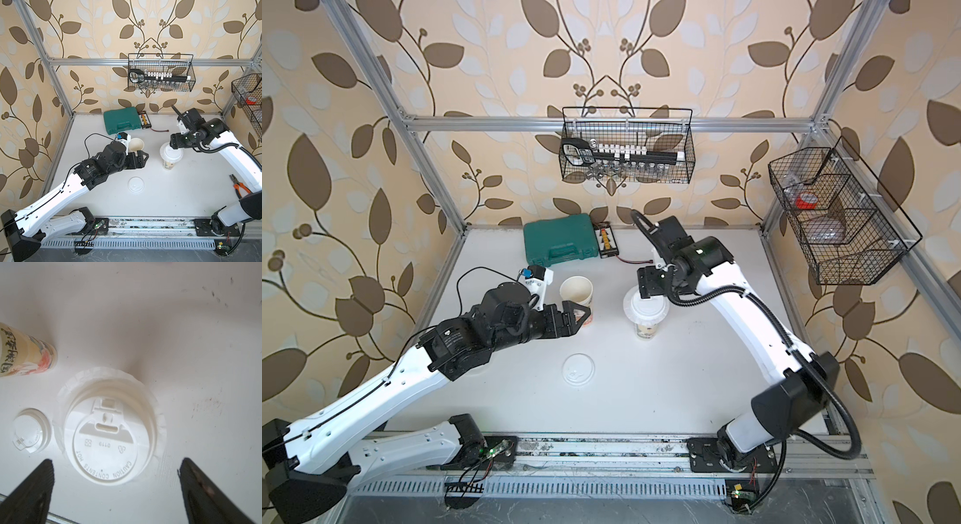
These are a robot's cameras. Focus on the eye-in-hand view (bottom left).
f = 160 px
the lid at pixel (104, 435) horizontal offset from tool tip (cm; positive means right) = -1
gripper advance to level with the lid at pixel (104, 435) (cm) = 5
